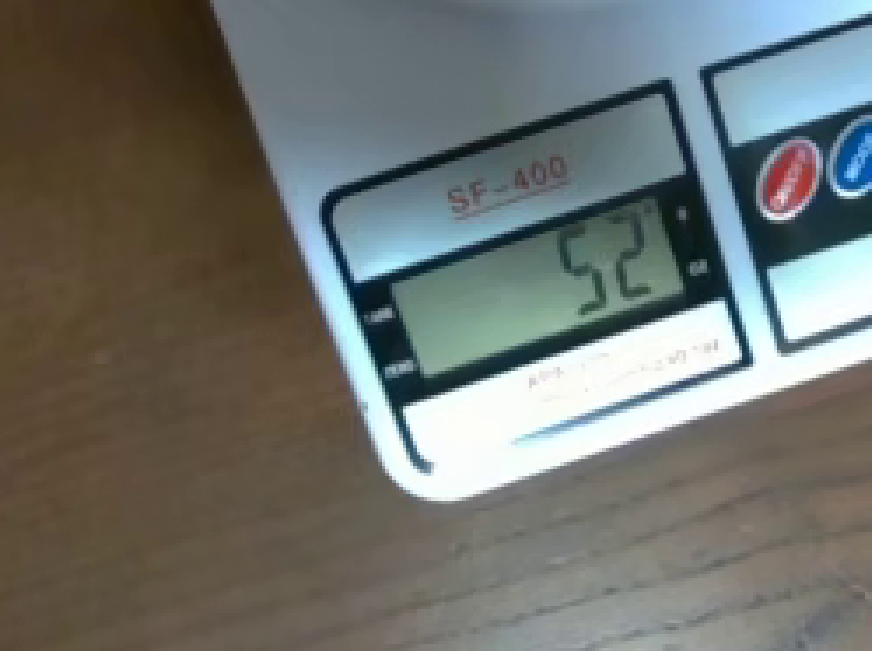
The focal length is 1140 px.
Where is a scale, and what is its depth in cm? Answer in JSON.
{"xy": [667, 71], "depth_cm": 20.5}
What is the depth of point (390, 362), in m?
0.209
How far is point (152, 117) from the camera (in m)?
0.219
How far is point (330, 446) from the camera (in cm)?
22.8
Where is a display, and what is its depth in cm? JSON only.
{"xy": [590, 271], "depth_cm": 21.1}
